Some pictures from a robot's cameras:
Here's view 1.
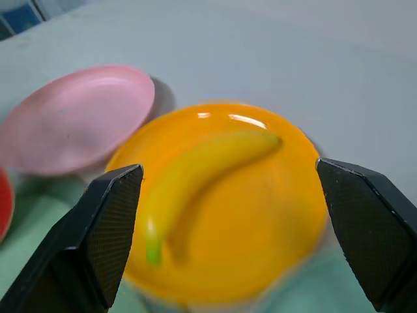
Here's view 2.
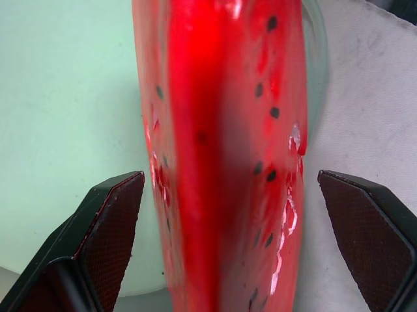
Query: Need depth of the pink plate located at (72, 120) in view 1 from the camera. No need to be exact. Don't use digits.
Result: three hundred thirty-five millimetres
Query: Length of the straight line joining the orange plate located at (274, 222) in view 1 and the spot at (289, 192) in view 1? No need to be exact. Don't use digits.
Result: thirty-three millimetres
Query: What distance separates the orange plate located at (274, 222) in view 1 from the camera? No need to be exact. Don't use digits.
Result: two hundred seven millimetres
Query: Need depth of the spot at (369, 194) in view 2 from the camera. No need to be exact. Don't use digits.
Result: seventy-three millimetres
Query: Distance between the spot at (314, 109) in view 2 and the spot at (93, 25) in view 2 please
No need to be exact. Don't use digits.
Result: one hundred three millimetres
